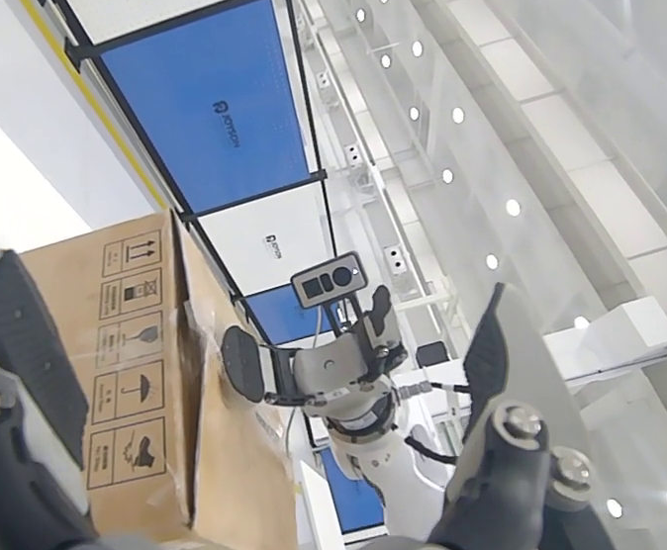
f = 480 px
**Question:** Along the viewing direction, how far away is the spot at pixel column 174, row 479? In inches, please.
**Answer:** 9.8 in or so.

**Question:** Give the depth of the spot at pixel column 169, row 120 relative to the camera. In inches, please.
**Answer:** 106.9 in.

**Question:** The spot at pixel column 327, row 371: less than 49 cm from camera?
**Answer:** Yes

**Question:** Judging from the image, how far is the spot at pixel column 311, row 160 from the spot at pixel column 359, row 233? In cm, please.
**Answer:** Roughly 399.8 cm.

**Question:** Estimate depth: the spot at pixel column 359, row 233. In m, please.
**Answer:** It's roughly 7.360 m from the lens.

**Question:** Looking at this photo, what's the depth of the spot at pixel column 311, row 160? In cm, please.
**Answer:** It's roughly 340.4 cm from the lens.

